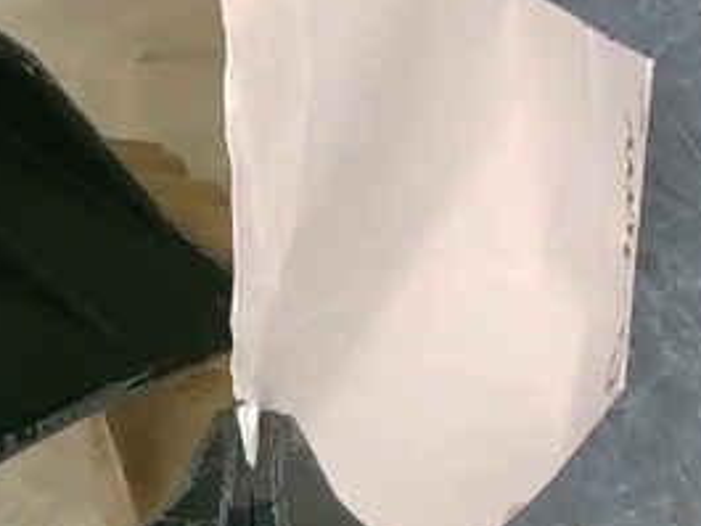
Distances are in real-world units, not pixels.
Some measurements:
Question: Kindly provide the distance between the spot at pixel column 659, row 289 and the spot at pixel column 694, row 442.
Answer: The straight-line distance between the spot at pixel column 659, row 289 and the spot at pixel column 694, row 442 is 6.7 cm.

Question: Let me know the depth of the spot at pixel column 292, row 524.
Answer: From the viewpoint of this photo, the spot at pixel column 292, row 524 is 9.9 cm away.

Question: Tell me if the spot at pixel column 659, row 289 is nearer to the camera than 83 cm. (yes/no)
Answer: yes

